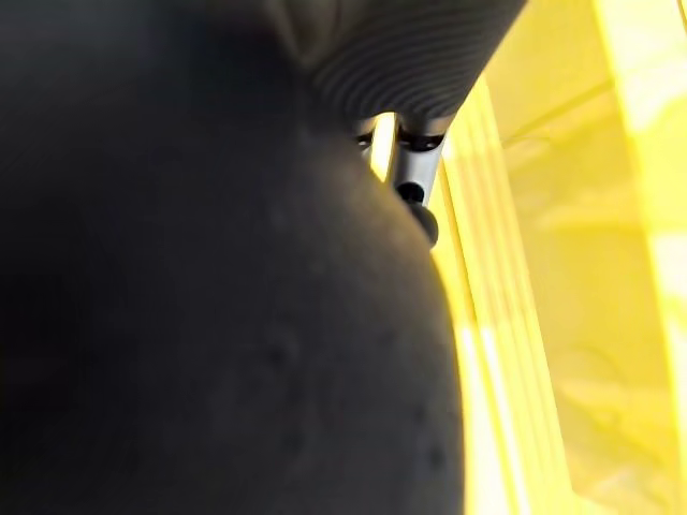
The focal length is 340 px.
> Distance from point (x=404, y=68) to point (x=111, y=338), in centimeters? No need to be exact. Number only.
7
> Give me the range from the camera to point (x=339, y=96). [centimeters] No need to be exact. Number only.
7
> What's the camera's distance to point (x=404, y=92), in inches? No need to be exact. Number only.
3
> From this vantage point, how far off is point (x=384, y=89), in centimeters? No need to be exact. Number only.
8
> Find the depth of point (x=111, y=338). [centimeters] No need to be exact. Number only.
4
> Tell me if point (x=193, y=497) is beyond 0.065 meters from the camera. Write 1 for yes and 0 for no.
0
